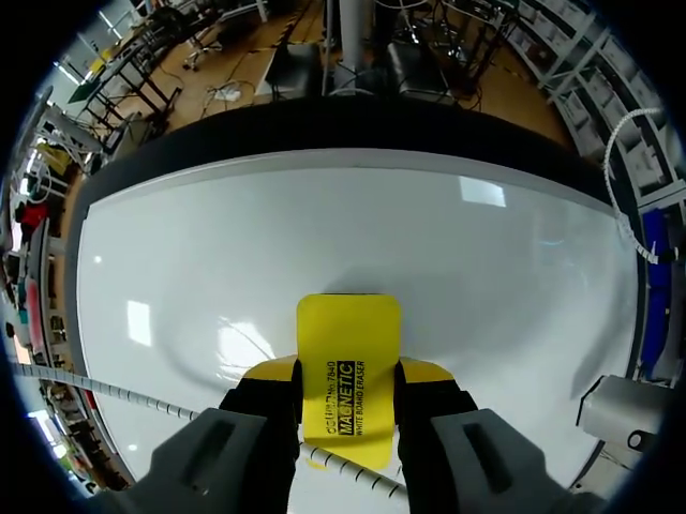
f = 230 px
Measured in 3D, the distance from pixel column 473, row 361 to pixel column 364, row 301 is 0.096 metres.
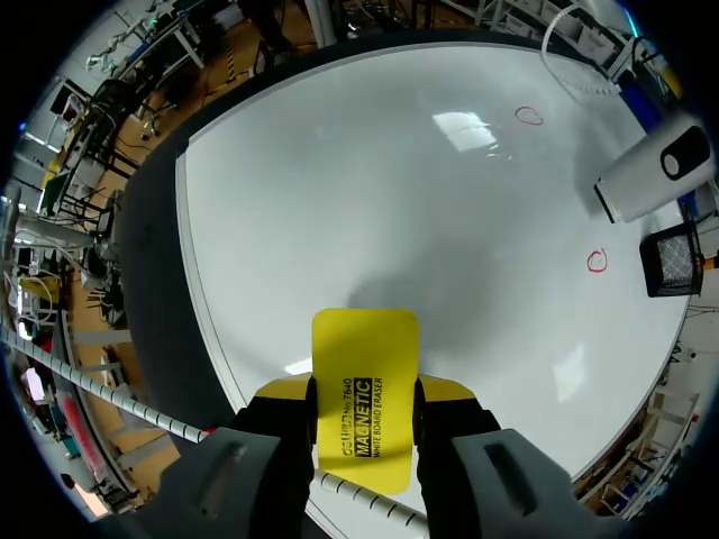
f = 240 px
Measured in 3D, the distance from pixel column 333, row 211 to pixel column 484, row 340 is 0.144 metres.
